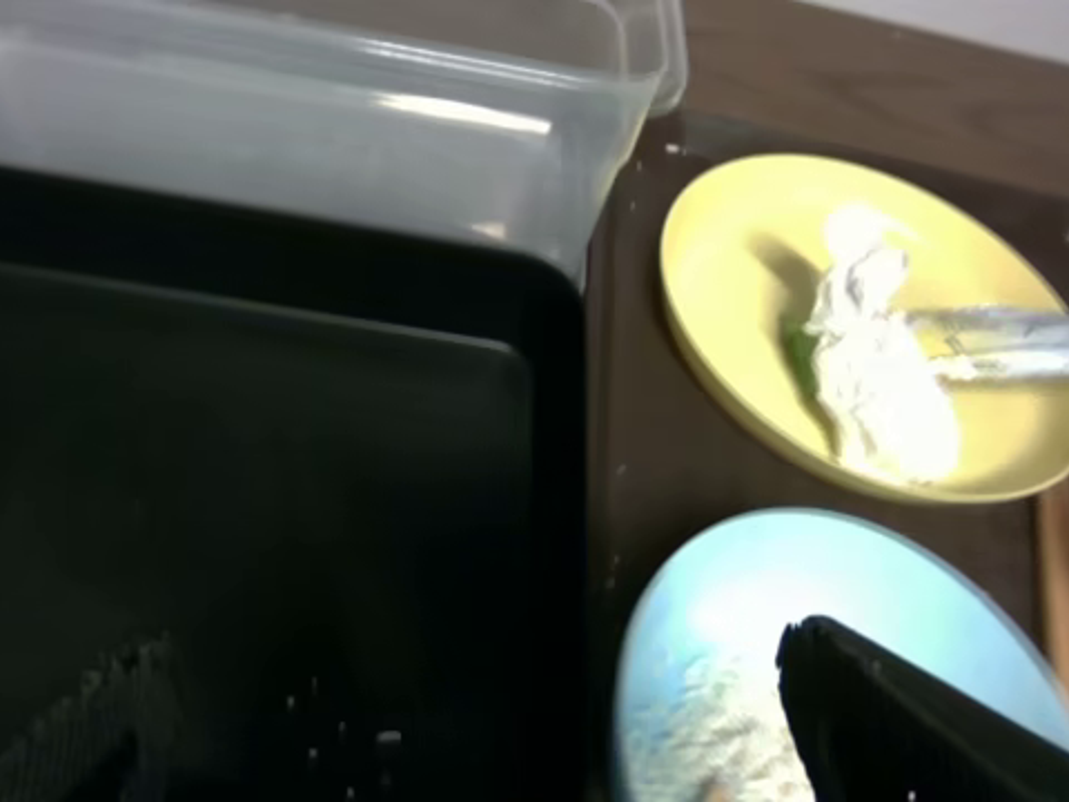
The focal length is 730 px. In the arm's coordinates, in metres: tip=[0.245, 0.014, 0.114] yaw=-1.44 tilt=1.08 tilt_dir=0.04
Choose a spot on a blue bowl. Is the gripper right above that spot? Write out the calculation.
Blue bowl: pixel (780, 566)
Going straight down, the gripper lands at: (397, 783)
Gap right in the image ≈ 0.115 m
Gap up in the image ≈ 0.062 m
Image right, in the arm's axes = (cos(yaw), sin(yaw)) = (cos(-1.44), sin(-1.44)) = (0.130, -0.991)
Image up, in the arm's axes = (-sin(yaw), cos(yaw)) = (0.991, 0.130)
Move = gap right × image right + gap up × image up = 0.115 × (0.130, -0.991) + 0.062 × (0.991, 0.130) = (0.076, -0.106) m
New position = tip + move = (0.245, 0.014) + (0.076, -0.106) = (0.321, -0.092) m
Distance to move = √(0.076² + (-0.106)²) = 0.130 m
Lined up (within 0.02 m)? 0.130 ≥ 0.02, so no
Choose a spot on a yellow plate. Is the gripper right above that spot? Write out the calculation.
Yellow plate: pixel (742, 241)
Going straight down, the gripper lands at: (397, 783)
Gap right in the image ≈ 0.143 m
Gap up in the image ≈ 0.225 m
Image right, in the arm's axes = (cos(yaw), sin(yaw)) = (cos(-1.44), sin(-1.44)) = (0.130, -0.991)
Image up, in the arm's axes = (-sin(yaw), cos(yaw)) = (0.991, 0.130)
Move = gap right × image right + gap up × image up = 0.143 × (0.130, -0.991) + 0.225 × (0.991, 0.130) = (0.242, -0.112) m
New position = tip + move = (0.245, 0.014) + (0.242, -0.112) = (0.487, -0.098) m
Distance to move = √(0.242² + (-0.112)²) = 0.267 m
Lined up (within 0.02 m)? 0.267 ≥ 0.02, so no
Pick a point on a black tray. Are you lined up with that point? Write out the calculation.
Black tray: pixel (148, 413)
Going straight down, the gripper lands at: (397, 783)
Gap right in the image ≈ -0.092 m
Gap up in the image ≈ 0.109 m
Image right, in the arm's axes = (cos(yaw), sin(yaw)) = (cos(-1.44), sin(-1.44)) = (0.130, -0.991)
Image up, in the arm's axes = (-sin(yaw), cos(yaw)) = (0.991, 0.130)
Move = gap right × image right + gap up × image up = -0.092 × (0.130, -0.991) + 0.109 × (0.991, 0.130) = (0.096, 0.105) m
New position = tip + move = (0.245, 0.014) + (0.096, 0.105) = (0.341, 0.119) m
Distance to move = √(0.096² + 0.105²) = 0.142 m
Lined up (within 0.02 m)? 0.142 ≥ 0.02, so no
